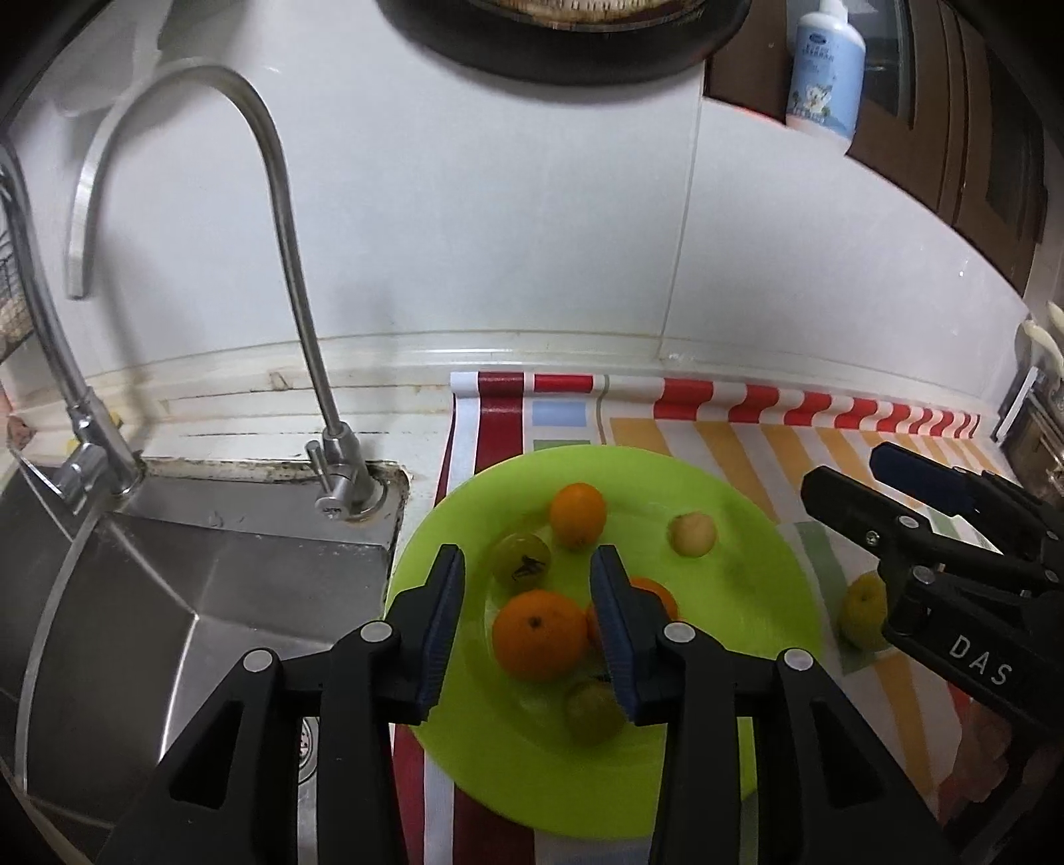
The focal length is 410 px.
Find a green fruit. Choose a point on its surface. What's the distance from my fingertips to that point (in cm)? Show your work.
Where the fingertips would meet: at (526, 559), depth ≈ 13.1 cm
Green fruit: at (519, 559), depth ≈ 18.5 cm
Forward = object depth - fingertip depth = 18.5 - 13.1 = 5.4 cm
Right of the fingertips ≈ -0.4 cm
Down from the fingertips ≈ 1.5 cm
Distance = sqrt(forward^2 + right^2 + down^2) = sqrt(5.4^2 + (-0.4)^2 + 1.5^2) = 5.6 cm
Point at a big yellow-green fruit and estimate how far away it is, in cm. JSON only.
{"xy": [862, 608], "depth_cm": 15.5}
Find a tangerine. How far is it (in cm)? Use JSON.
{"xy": [540, 632], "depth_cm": 14.8}
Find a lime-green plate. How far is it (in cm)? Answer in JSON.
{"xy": [497, 734], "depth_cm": 13.7}
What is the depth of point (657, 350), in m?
0.30
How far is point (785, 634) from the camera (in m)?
0.17
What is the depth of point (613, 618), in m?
0.09
